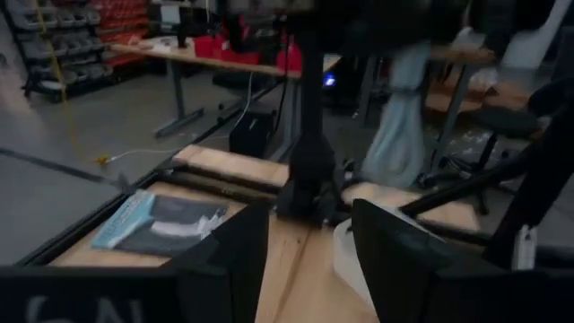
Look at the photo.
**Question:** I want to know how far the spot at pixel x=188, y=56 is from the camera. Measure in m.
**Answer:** Approx. 2.21 m.

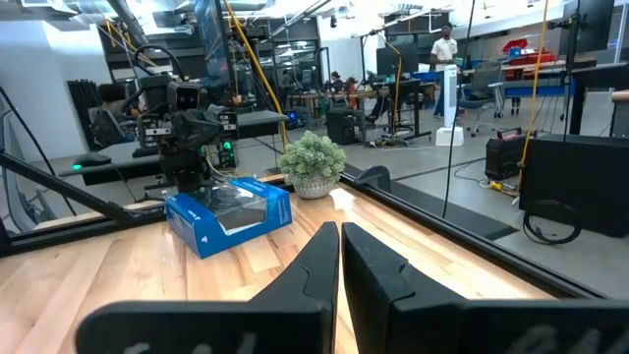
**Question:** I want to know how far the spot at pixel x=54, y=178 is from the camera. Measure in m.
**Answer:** Approx. 0.62 m.

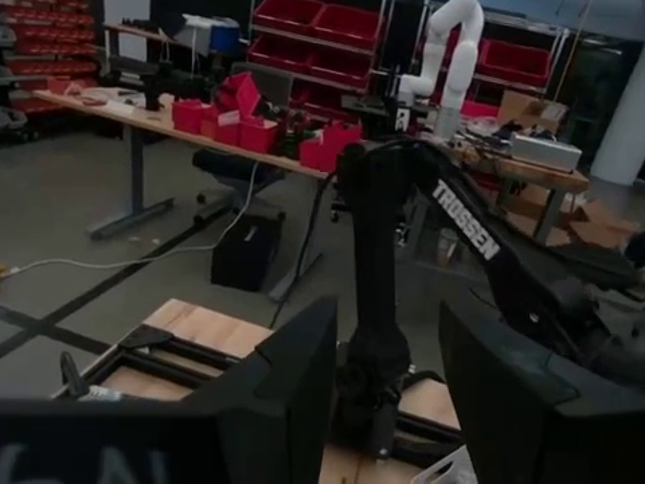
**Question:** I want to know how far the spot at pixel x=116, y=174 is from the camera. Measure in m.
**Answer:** Approx. 3.65 m.

